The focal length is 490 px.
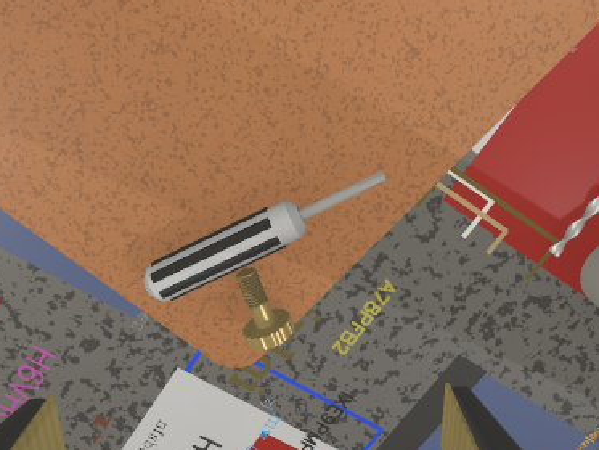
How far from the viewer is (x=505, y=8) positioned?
0.161 m

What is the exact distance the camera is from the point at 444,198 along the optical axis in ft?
0.603

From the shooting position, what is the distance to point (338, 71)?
16.7 centimetres

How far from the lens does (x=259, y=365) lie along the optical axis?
20.8 cm

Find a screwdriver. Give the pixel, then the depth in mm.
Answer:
(238, 245), 172 mm

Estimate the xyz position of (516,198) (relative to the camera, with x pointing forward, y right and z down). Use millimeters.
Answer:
(184, 82, -11)

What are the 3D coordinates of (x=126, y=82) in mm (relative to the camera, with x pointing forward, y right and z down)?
(167, -58, -49)

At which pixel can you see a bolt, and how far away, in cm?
(265, 320), 18.4 cm

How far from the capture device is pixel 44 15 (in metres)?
0.160

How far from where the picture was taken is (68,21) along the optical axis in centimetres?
16.1

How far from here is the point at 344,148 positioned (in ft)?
0.577

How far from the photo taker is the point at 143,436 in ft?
0.718
